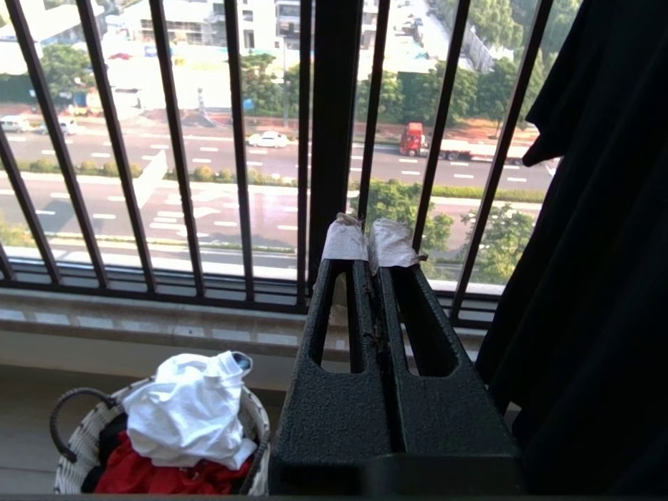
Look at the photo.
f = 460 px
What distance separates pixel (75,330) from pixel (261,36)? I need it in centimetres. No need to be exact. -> Estimated: 84 cm.
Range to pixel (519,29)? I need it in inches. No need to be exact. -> The camera is 30 in from pixel (519,29).
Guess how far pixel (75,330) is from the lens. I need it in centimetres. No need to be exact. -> 115 cm, roughly.
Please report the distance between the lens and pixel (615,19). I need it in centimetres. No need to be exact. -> Depth: 45 cm.
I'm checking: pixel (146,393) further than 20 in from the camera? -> yes
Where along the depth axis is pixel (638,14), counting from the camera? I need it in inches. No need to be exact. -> Estimated at 17 in.
